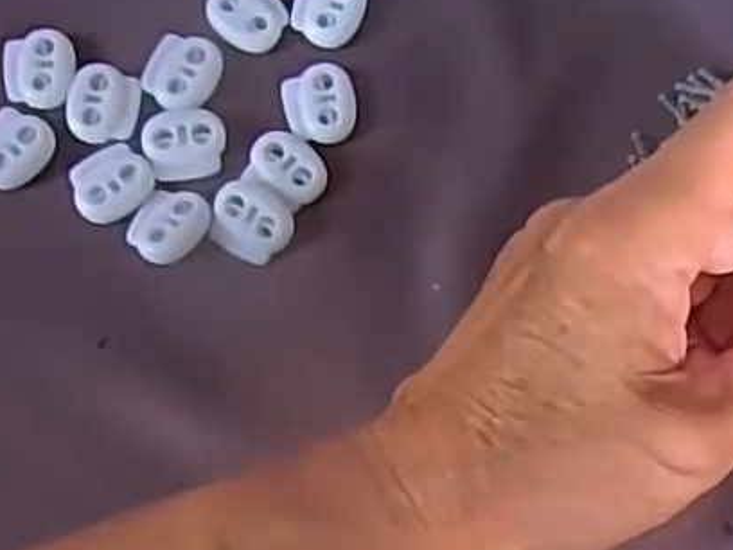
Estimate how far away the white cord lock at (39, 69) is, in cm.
28.8
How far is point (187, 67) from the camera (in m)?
0.285
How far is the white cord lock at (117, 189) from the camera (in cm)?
28.1
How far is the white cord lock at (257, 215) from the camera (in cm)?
27.9
